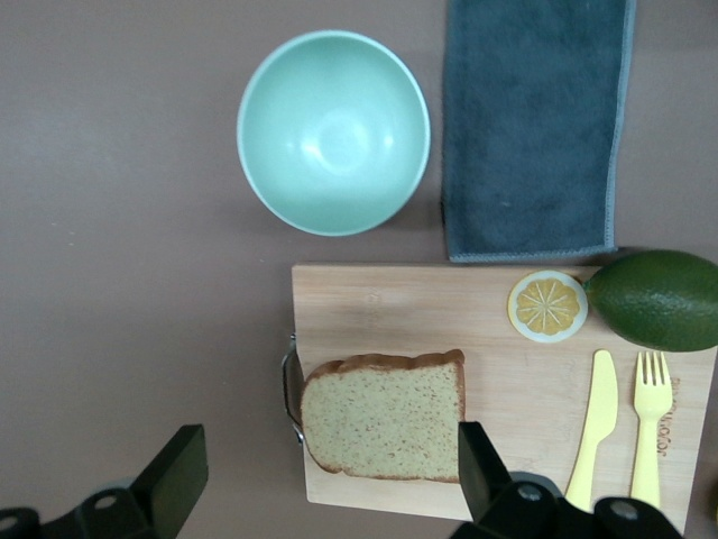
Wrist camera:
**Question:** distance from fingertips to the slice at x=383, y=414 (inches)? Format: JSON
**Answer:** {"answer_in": 8.5}

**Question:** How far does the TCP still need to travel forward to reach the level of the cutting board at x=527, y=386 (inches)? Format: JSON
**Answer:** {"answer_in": 7.3}

